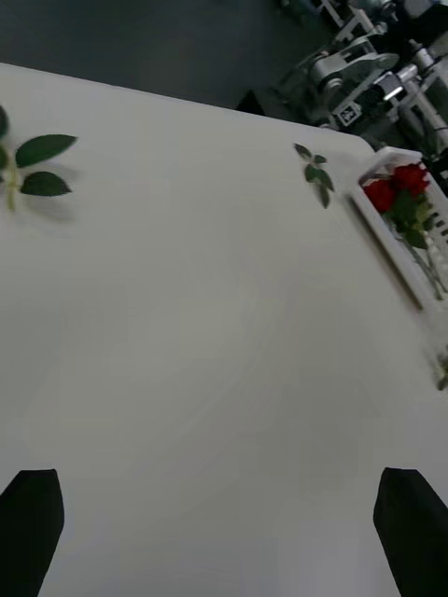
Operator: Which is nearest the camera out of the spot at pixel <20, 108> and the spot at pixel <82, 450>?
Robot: spot at pixel <82, 450>
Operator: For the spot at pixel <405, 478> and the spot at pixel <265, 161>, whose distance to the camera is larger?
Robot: spot at pixel <265, 161>
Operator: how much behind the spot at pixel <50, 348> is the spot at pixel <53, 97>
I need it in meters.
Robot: 0.126
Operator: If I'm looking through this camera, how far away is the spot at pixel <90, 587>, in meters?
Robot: 0.236
